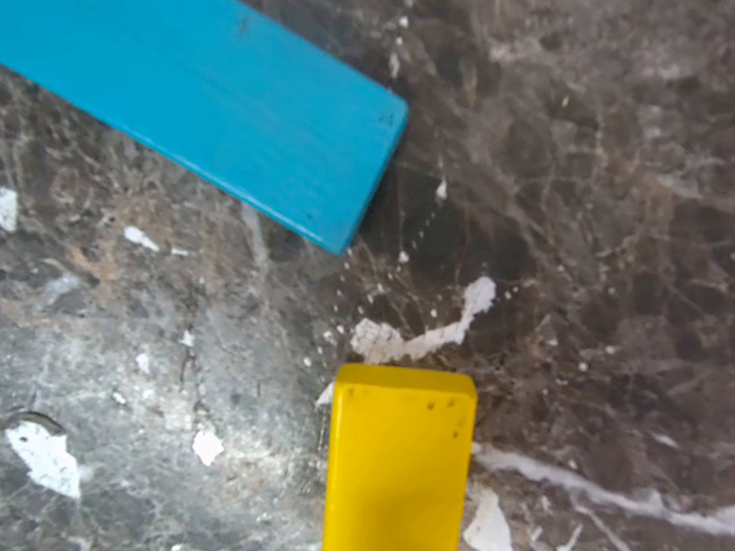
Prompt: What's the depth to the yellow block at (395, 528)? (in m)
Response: 0.101

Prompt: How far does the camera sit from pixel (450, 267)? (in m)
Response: 0.119

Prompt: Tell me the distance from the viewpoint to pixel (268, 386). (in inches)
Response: 4.9

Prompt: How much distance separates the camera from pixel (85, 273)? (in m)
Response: 0.125

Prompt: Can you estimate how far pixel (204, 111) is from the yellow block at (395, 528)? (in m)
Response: 0.081

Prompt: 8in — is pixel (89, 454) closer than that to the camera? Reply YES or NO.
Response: YES.

